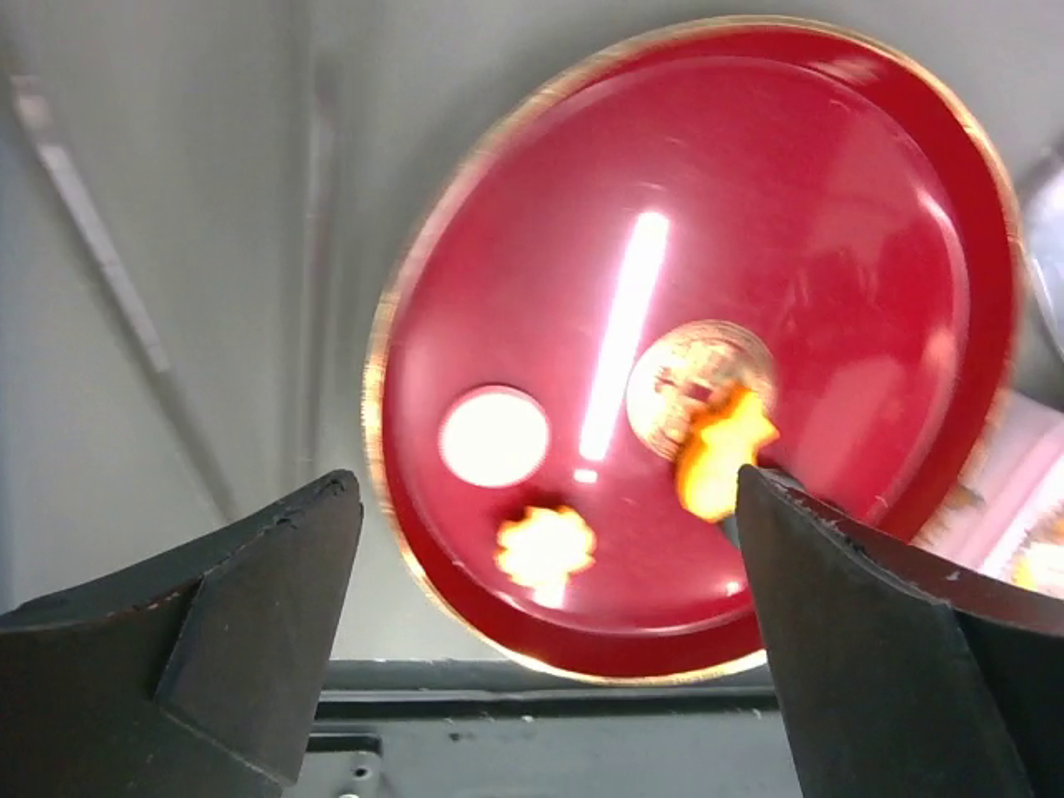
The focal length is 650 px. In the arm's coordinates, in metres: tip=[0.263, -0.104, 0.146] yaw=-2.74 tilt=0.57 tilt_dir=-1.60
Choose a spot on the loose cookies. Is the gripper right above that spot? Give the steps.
Loose cookies: pixel (494, 436)
Going straight down, the gripper lands at: (466, 342)
Gap right in the image ≈ 0.009 m
Gap up in the image ≈ -0.041 m
Image right, in the arm's axes = (cos(yaw), sin(yaw)) = (cos(-2.74), sin(-2.74)) = (-0.920, -0.391)
Image up, in the arm's axes = (-sin(yaw), cos(yaw)) = (0.391, -0.920)
Move = gap right * image right + gap up * image up = 0.009 * (-0.920, -0.391) + (-0.041) * (0.391, -0.920) = (-0.024, 0.034) m
Target = tip + move = (0.263, -0.104) + (-0.024, 0.034) = (0.239, -0.070) m
Distance to move = sqrt((-0.024)^2 + 0.034^2) = 0.042 m
Lined up (within 0.02 m)? 0.042 >= 0.02, so no
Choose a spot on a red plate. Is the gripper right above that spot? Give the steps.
Red plate: pixel (865, 218)
Going straight down, the gripper lands at: (466, 342)
Gap right in the image ≈ 0.181 m
Gap up in the image ≈ 0.044 m
Image right, in the arm's axes = (cos(yaw), sin(yaw)) = (cos(-2.74), sin(-2.74)) = (-0.920, -0.391)
Image up, in the arm's axes = (-sin(yaw), cos(yaw)) = (0.391, -0.920)
Move = gap right * image right + gap up * image up = 0.181 * (-0.920, -0.391) + 0.044 * (0.391, -0.920) = (-0.149, -0.111) m
Target = tip + move = (0.263, -0.104) + (-0.149, -0.111) = (0.114, -0.215) m
Distance to move = sqrt((-0.149)^2 + (-0.111)^2) = 0.186 m
Lined up (within 0.02 m)? 0.186 >= 0.02, so no
